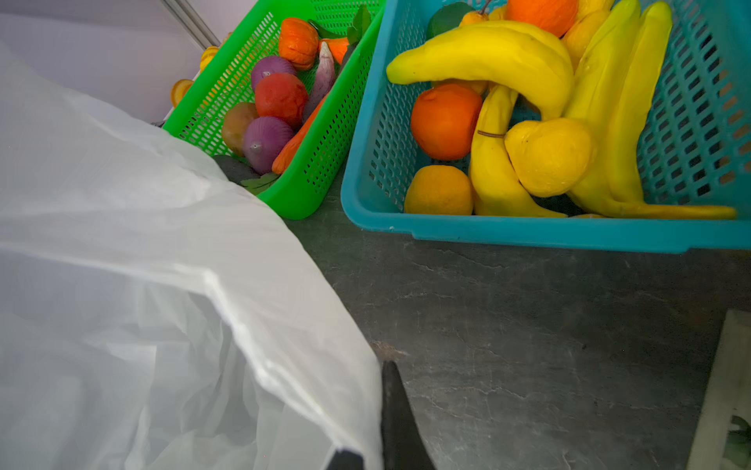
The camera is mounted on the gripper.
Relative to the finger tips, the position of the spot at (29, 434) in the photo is lower.
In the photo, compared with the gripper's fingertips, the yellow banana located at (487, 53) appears higher.
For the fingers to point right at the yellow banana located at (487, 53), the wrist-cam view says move up.
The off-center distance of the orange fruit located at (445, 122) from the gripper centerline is 67 millimetres right.
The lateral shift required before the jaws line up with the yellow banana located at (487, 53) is 83 millimetres right.
